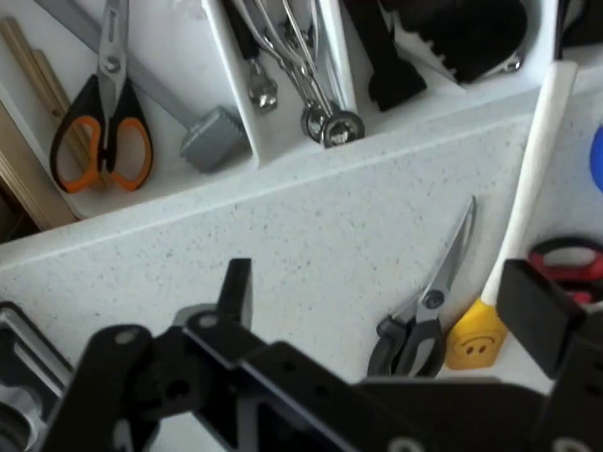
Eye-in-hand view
Say whether the spot at <385, 295> is located less than 8in from the camera that shot this.
Answer:
Nope.
Checking: how far is the grey mallet at <214, 140> from my camera right now?
Answer:
Approx. 17.0in.
Is the smooth white spatula at <527, 189> in excess of 27in from the lens?
Answer:
Nope.
From where this photo was taken, how far away is the black scissors at <434, 300>?
Answer:
Approx. 16.2in.
